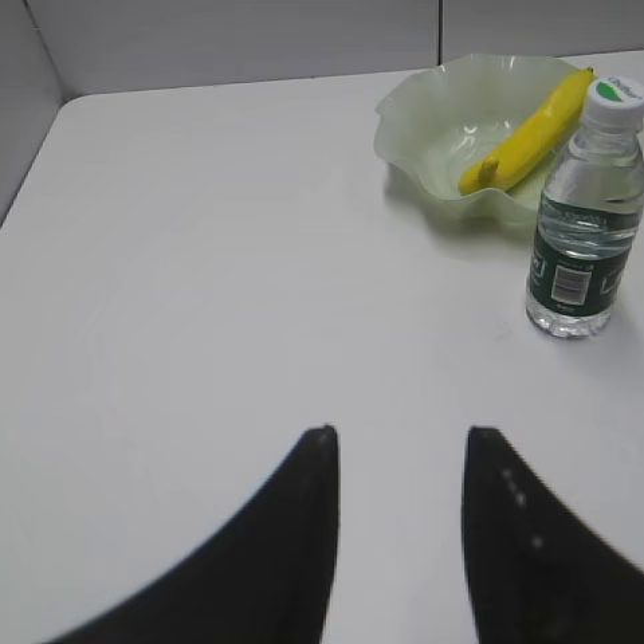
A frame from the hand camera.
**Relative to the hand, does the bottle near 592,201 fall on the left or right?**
Right

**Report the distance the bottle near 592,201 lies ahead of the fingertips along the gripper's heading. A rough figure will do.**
~26 centimeters

